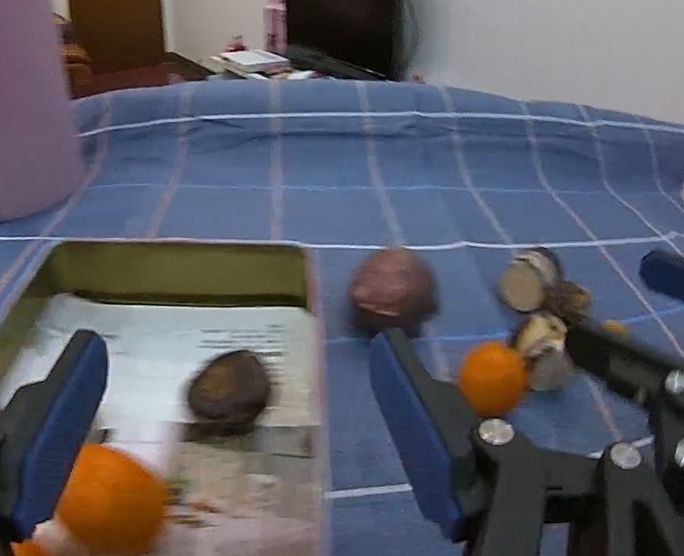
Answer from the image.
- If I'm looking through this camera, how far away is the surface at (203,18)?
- 316 cm
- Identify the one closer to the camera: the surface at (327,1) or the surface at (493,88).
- the surface at (493,88)
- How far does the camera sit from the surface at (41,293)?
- 22 cm
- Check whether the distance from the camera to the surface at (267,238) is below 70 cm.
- yes
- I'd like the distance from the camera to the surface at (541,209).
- 41 cm
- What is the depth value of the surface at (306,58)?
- 198 cm
